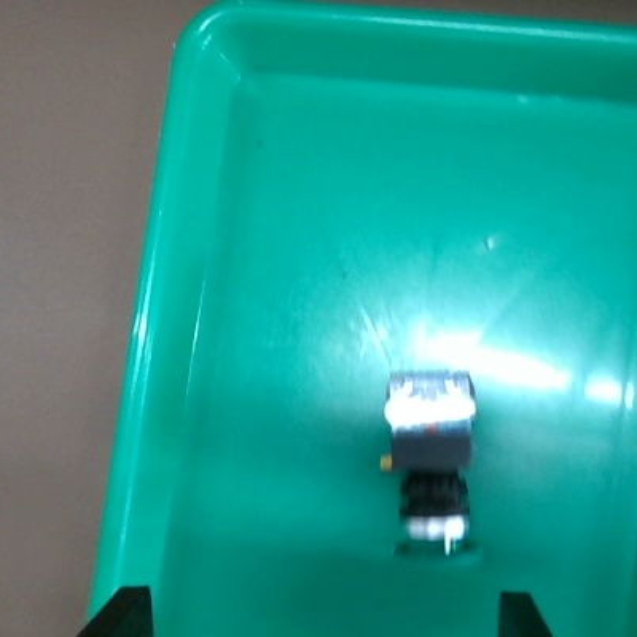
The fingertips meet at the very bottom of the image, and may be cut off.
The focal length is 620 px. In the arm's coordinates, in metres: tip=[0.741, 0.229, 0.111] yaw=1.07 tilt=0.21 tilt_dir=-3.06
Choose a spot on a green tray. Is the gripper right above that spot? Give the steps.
Green tray: at (515, 203)
Spot straight below the gripper: (376, 531)
Error right in the picture ≈ 0.065 m
Error up in the picture ≈ 0.146 m
Picture right, in the arm's axes = (cos(yaw), sin(yaw)) = (cos(1.07), sin(1.07)) = (0.480, 0.877)
Picture up, in the arm's axes = (-sin(yaw), cos(yaw)) = (-0.877, 0.480)
Move = error right × picture right + error up × picture up = 0.065 × (0.480, 0.877) + 0.146 × (-0.877, 0.480) = (-0.097, 0.127) m
Target = tip + move = (0.741, 0.229) + (-0.097, 0.127) = (0.644, 0.356) m
Distance to move = √((-0.097)² + 0.127²) = 0.160 m
Lined up (within 0.02 m)? 0.160 ≥ 0.02, so no
